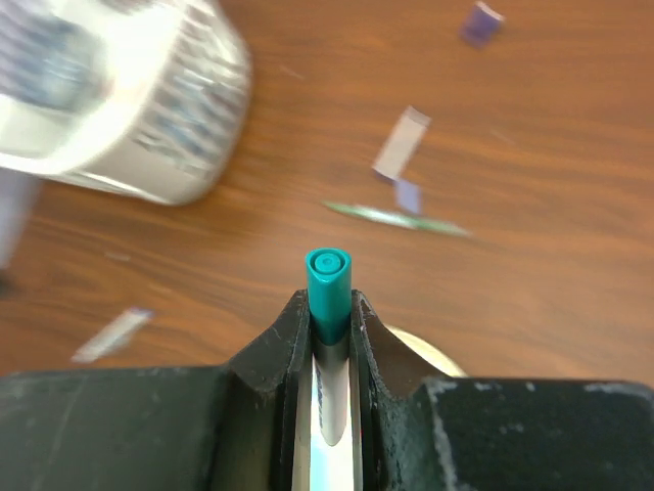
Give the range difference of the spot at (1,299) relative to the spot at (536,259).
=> 0.209 metres
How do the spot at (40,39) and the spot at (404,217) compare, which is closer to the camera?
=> the spot at (404,217)
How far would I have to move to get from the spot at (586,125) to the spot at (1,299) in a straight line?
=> 0.757 metres
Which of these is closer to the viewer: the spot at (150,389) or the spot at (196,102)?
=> the spot at (150,389)
